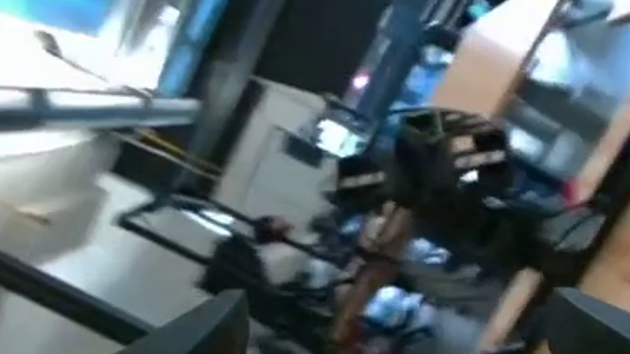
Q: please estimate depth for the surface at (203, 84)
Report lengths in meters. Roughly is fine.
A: 4.48
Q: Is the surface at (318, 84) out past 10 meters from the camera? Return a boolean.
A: false
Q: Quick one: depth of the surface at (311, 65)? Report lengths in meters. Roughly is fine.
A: 4.45
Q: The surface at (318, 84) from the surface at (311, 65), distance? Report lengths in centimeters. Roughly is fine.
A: 15
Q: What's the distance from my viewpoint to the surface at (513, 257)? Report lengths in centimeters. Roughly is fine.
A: 69
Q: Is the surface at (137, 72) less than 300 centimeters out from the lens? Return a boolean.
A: false
